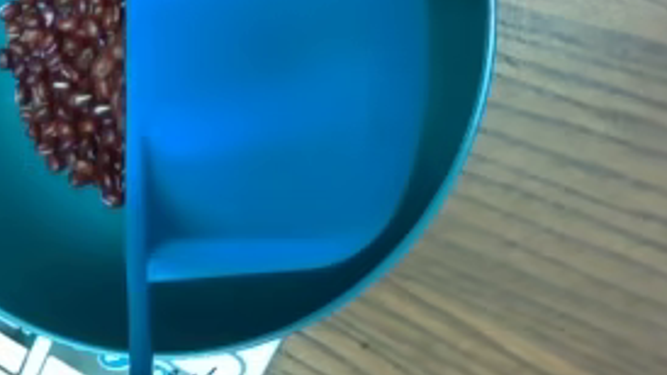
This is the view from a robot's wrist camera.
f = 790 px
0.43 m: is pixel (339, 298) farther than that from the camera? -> nope
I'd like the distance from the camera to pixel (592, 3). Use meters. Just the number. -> 0.285
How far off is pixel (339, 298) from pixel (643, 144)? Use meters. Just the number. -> 0.144
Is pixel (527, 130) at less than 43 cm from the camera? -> yep
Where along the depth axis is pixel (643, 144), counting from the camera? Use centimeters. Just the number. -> 29.1
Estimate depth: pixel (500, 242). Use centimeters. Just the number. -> 29.7
